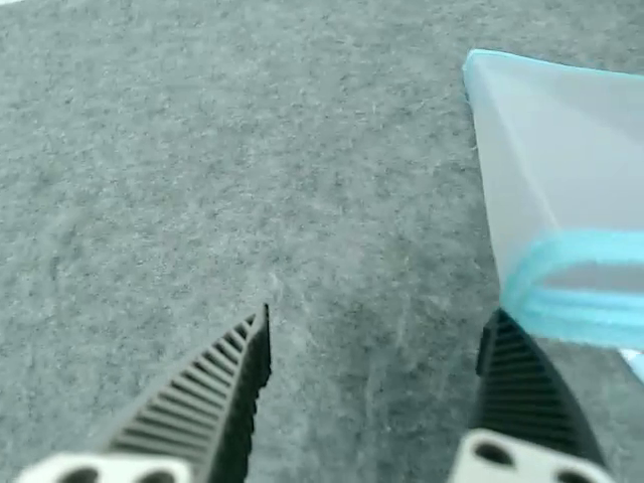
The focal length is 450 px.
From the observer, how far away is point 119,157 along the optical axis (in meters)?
0.253

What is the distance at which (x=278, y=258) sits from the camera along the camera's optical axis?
0.715ft

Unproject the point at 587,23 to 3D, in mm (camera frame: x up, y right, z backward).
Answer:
(128, 155, -264)

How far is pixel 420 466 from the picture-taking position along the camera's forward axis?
176 millimetres

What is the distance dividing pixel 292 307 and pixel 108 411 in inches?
3.54

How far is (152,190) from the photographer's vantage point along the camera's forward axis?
242 millimetres

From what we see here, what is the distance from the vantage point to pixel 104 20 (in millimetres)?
305

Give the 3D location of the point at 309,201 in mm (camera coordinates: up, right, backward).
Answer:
(21, -6, -229)

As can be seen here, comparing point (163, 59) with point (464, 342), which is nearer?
point (464, 342)

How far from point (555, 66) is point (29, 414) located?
30.8cm

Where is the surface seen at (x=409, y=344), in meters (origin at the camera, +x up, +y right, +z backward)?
(-0.043, 0.038, -0.195)

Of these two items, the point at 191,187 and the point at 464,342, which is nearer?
the point at 464,342

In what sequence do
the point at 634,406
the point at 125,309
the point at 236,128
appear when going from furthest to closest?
the point at 236,128 > the point at 125,309 > the point at 634,406

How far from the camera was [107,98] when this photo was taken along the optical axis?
273mm

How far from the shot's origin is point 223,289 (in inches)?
8.43

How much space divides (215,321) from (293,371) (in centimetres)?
4.3

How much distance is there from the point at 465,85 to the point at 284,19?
122 mm

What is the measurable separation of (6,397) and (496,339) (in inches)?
8.29

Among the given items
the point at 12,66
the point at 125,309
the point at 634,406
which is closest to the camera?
the point at 634,406

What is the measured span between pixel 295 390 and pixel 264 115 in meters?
0.150

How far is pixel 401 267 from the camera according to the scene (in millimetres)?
210

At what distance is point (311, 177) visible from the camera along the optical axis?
23.5 centimetres
